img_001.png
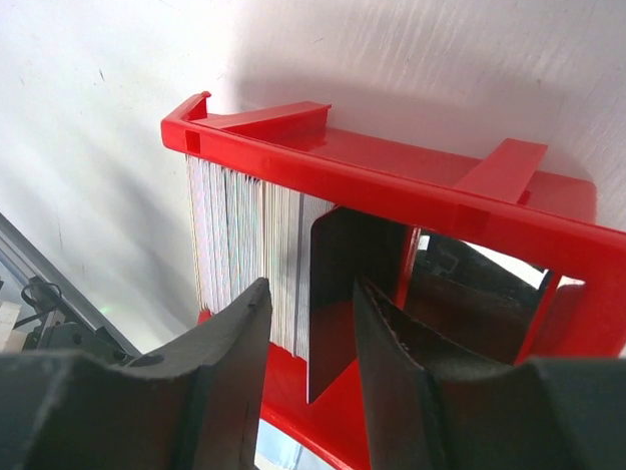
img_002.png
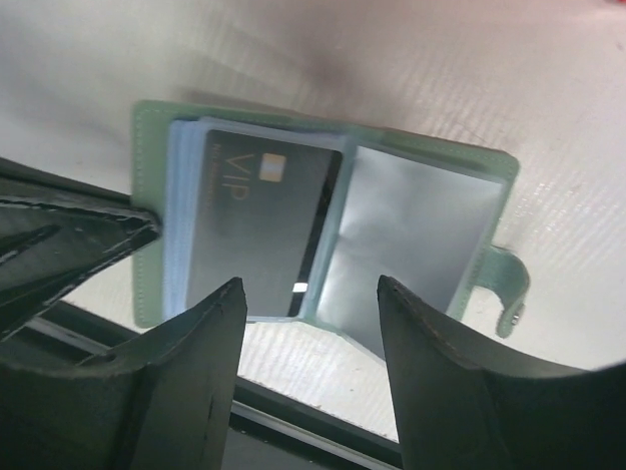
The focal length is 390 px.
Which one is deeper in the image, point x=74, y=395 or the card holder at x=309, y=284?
The card holder at x=309, y=284.
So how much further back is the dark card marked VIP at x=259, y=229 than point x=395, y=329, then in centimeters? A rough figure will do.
5 centimetres.
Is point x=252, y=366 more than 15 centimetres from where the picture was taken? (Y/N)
Y.
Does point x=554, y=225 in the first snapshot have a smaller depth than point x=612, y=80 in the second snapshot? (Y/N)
Y.
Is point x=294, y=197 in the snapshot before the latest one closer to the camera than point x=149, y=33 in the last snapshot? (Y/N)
Y.
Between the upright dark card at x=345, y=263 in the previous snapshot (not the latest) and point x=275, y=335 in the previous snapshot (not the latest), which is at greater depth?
Point x=275, y=335 in the previous snapshot (not the latest).
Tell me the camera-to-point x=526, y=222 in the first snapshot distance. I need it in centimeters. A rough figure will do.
8 centimetres.
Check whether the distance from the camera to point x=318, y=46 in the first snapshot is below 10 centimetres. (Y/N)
N.
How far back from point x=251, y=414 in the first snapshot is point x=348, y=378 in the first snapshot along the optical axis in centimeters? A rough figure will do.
7 centimetres.
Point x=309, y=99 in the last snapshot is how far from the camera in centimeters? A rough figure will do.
17 centimetres.
